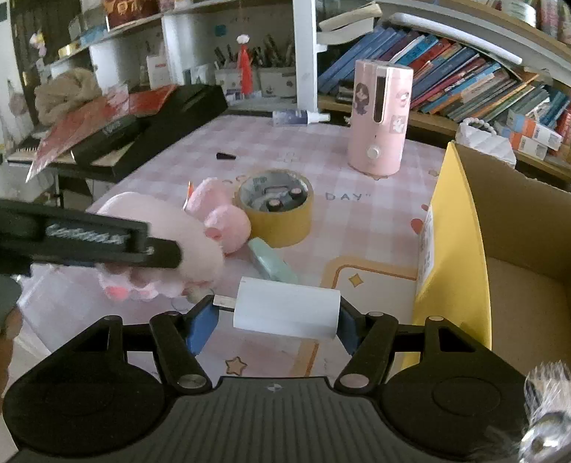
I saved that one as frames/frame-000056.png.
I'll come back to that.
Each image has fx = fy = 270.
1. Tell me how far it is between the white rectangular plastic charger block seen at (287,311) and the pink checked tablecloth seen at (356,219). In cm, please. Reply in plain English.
About 23 cm, straight-line.
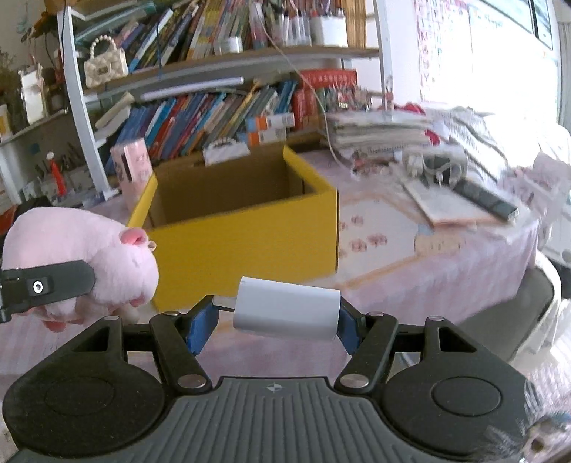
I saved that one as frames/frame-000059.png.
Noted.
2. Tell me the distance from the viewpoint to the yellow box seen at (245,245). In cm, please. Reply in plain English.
Somewhere near 30 cm.
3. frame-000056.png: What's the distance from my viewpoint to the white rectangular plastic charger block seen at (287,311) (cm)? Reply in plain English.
The white rectangular plastic charger block seen at (287,311) sits about 11 cm away.
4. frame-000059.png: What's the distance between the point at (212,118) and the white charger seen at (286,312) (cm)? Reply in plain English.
That's roughly 80 cm.
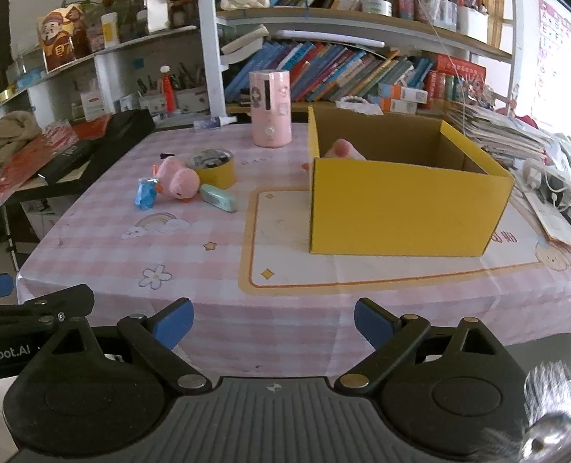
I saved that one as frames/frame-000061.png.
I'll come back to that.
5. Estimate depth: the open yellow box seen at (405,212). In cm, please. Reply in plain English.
Roughly 27 cm.
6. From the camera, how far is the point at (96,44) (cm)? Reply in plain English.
That's 59 cm.
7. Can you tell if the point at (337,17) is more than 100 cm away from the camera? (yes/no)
No
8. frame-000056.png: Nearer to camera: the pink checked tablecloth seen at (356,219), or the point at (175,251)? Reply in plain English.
The point at (175,251) is closer.
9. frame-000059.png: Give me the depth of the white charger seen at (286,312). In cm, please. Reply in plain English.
I'd say 11 cm.
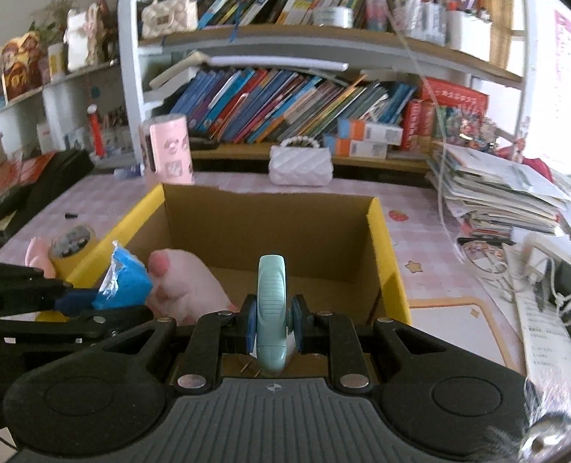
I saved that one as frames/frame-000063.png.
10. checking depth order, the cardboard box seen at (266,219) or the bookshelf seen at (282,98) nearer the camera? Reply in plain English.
That would be the cardboard box.
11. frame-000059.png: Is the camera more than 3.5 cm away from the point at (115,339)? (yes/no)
Yes
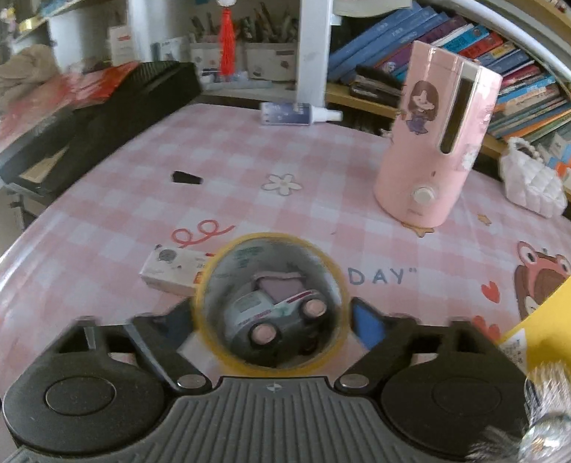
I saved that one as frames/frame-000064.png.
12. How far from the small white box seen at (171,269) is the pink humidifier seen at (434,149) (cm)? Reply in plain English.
The distance is about 22 cm.
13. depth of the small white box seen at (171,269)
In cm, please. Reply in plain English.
Roughly 18 cm.
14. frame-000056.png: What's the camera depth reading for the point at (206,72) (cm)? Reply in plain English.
Looks like 73 cm.
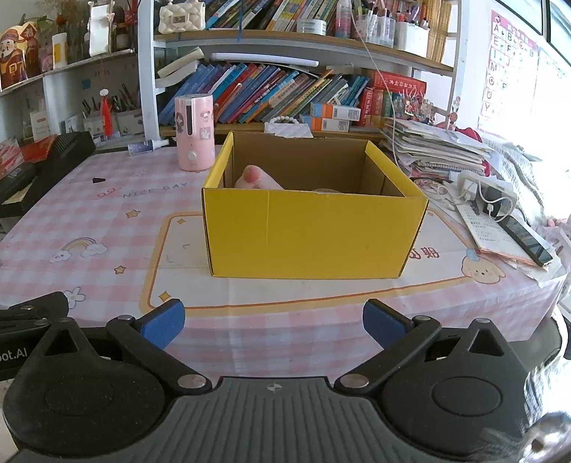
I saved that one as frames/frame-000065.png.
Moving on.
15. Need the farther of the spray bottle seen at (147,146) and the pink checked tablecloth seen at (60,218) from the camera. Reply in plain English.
I think the spray bottle.
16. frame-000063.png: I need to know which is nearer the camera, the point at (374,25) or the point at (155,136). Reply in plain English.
It's the point at (155,136).
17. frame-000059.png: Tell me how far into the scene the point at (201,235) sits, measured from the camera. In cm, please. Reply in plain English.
It's about 28 cm away.
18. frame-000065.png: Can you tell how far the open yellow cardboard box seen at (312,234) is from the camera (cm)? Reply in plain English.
Approximately 29 cm.
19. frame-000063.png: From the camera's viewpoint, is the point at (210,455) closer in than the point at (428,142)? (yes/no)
Yes
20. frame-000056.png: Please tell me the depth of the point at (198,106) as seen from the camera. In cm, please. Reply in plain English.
Maybe 56 cm.
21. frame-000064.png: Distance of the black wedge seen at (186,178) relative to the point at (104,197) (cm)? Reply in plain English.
My estimate is 10 cm.
